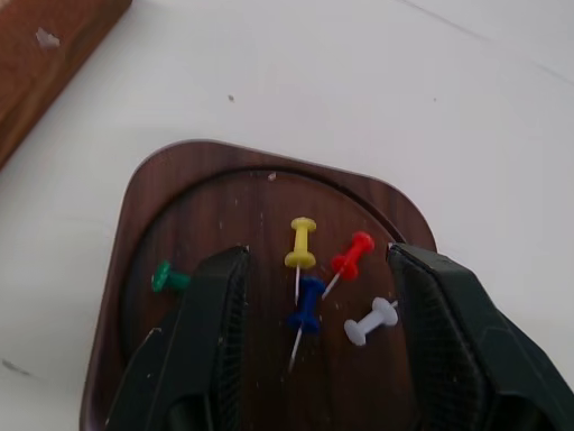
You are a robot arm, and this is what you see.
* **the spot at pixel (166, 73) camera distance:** 6 inches
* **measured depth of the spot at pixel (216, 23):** 6 inches
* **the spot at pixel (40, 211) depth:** 4 inches
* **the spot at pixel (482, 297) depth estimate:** 3 inches
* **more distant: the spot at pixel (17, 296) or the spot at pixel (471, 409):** The spot at pixel (17, 296)
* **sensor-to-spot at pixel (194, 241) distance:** 5 inches
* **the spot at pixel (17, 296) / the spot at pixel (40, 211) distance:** 1 inch
